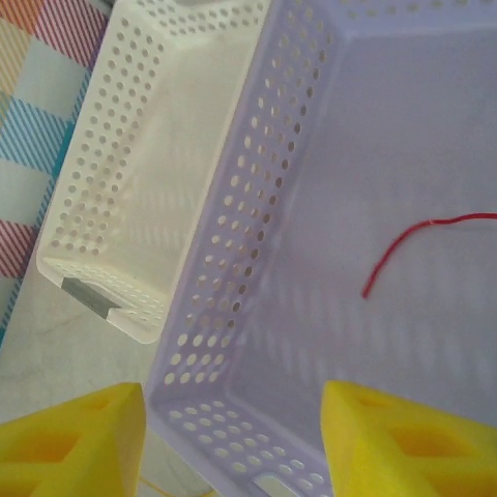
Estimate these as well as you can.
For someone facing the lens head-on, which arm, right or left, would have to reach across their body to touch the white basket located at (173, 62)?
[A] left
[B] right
[A] left
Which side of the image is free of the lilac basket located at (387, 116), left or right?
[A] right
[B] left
[B] left
